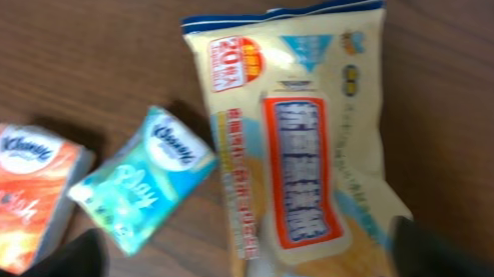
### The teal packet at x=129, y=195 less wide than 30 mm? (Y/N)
N

